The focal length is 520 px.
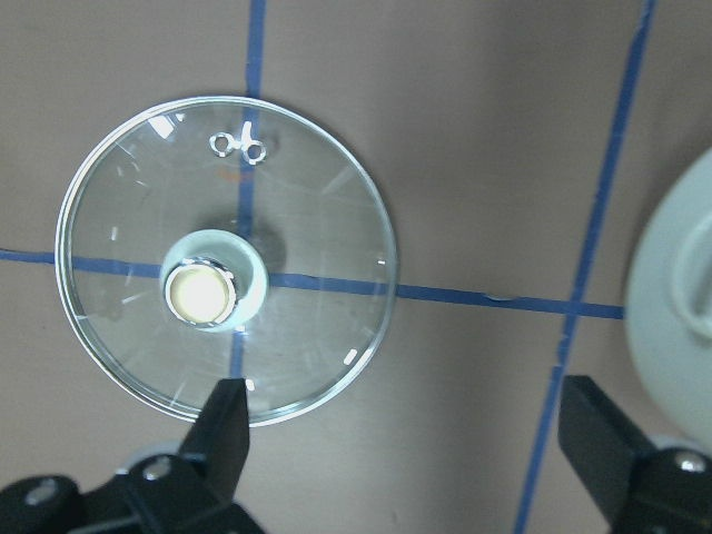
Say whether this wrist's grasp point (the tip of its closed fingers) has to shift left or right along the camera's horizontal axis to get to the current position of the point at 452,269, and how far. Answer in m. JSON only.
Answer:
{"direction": "right", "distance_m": 0.050}

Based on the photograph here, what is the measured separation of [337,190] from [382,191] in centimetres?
3.0

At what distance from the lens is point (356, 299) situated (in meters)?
0.374

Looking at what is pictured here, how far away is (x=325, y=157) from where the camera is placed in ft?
1.147

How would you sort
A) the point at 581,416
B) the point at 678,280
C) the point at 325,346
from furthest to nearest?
1. the point at 325,346
2. the point at 678,280
3. the point at 581,416

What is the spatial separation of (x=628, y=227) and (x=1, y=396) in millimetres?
480

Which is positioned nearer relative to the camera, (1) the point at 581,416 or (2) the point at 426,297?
(1) the point at 581,416

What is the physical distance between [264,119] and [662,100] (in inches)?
10.21

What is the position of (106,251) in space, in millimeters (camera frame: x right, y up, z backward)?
(-184, 9, -369)

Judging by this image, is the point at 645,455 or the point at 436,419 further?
the point at 436,419

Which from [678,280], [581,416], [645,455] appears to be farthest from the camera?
[678,280]

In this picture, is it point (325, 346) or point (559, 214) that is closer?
point (559, 214)

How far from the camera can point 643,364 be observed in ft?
1.191

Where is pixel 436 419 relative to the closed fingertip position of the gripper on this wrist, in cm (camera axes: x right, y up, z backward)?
(4.3, -7.9, -23.7)

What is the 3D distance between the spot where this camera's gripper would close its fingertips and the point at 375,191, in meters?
0.214

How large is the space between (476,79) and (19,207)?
1.067ft

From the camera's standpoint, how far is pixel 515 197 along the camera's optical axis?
0.353 meters

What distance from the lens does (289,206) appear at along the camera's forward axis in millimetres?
359

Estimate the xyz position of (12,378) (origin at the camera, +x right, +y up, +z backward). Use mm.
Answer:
(-269, -87, -396)

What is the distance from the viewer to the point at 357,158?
349 millimetres

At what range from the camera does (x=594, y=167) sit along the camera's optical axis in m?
0.347

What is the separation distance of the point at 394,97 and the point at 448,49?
0.148ft

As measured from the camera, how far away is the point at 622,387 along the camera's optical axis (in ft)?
1.267

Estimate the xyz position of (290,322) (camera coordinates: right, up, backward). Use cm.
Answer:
(-5.4, -4.1, -37.9)

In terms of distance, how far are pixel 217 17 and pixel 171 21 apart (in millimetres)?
30

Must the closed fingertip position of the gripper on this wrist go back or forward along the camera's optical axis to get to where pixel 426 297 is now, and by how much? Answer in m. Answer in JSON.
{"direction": "forward", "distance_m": 0.213}

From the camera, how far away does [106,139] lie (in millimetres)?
350
